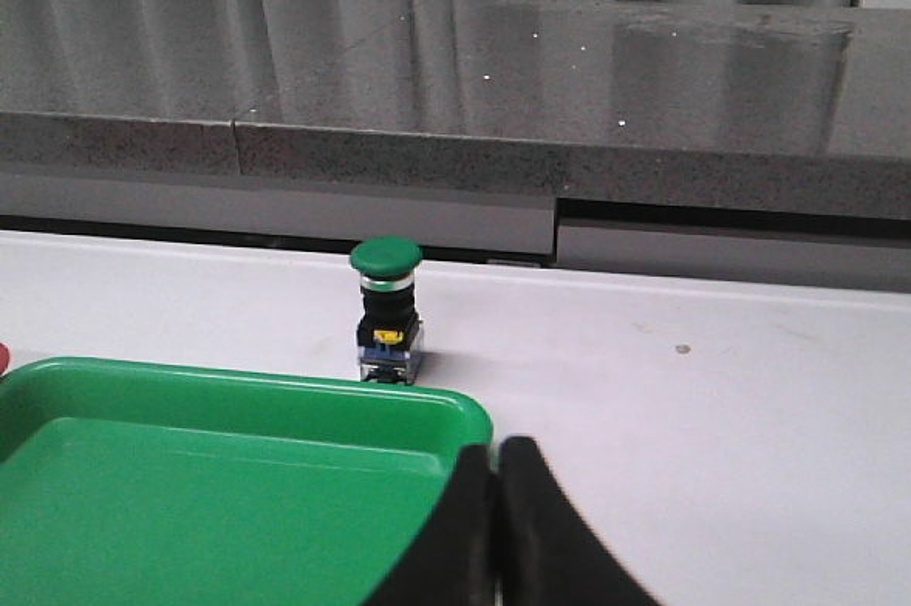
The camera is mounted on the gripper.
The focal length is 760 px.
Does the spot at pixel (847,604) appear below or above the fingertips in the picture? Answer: Below.
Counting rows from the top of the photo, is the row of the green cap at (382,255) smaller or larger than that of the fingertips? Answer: Smaller.
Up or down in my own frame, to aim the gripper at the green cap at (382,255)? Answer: Down.
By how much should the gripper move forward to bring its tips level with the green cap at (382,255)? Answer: About 28.2 centimetres.
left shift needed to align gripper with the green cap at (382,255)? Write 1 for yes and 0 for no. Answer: 1
